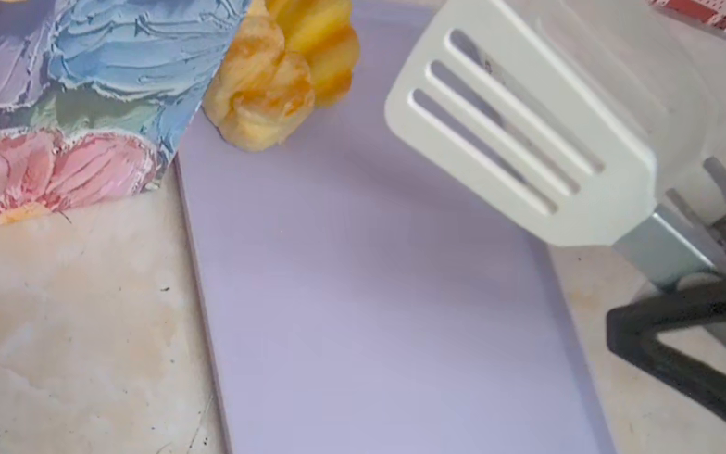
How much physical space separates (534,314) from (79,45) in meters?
0.350

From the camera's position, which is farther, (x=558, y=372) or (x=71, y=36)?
(x=558, y=372)

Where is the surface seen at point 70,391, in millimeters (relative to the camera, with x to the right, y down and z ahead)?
(-139, 73, 273)

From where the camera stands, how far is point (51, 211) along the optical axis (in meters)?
0.307

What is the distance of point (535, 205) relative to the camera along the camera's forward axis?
0.795ft

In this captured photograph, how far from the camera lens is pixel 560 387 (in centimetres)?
45.5

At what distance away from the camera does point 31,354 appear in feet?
0.886

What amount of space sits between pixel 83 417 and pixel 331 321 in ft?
0.514

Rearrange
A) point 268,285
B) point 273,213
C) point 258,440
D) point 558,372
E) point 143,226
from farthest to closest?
point 558,372 > point 273,213 > point 268,285 > point 143,226 > point 258,440

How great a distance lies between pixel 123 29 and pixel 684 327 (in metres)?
0.213

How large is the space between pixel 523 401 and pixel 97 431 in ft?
0.902

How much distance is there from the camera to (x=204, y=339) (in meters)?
0.327

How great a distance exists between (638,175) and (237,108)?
214 mm

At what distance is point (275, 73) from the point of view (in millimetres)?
382

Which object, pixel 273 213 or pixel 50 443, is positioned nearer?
pixel 50 443

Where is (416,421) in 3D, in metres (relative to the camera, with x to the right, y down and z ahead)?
(0.030, 0.107, 0.378)

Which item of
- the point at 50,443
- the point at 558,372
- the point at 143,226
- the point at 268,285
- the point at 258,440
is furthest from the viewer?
the point at 558,372

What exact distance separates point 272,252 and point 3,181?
0.528 feet

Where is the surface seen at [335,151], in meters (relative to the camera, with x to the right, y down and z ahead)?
(-0.022, -0.045, 0.440)

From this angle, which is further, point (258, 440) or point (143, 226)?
point (143, 226)

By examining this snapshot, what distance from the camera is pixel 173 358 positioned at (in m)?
0.312

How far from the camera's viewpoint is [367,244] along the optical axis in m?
0.419

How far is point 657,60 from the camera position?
0.277 metres
